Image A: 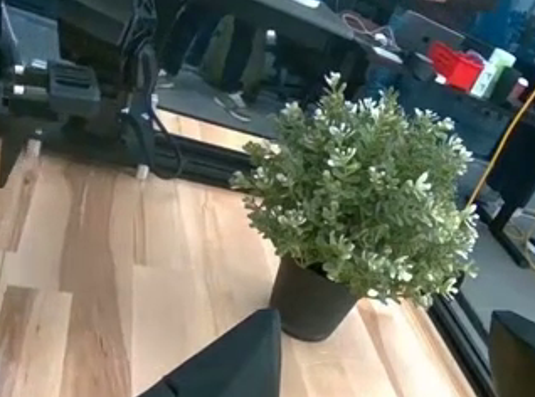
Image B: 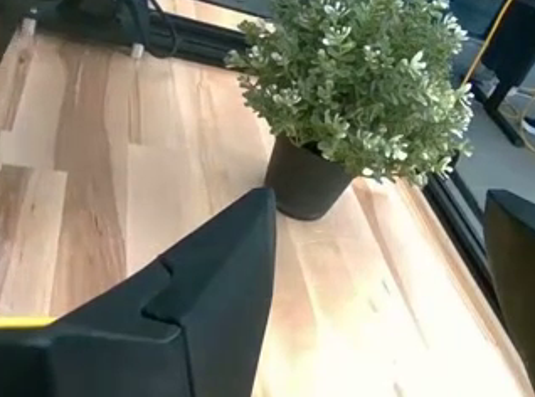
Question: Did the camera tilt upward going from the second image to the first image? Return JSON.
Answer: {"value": "yes"}

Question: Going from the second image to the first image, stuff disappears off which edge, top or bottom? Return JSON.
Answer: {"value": "bottom"}

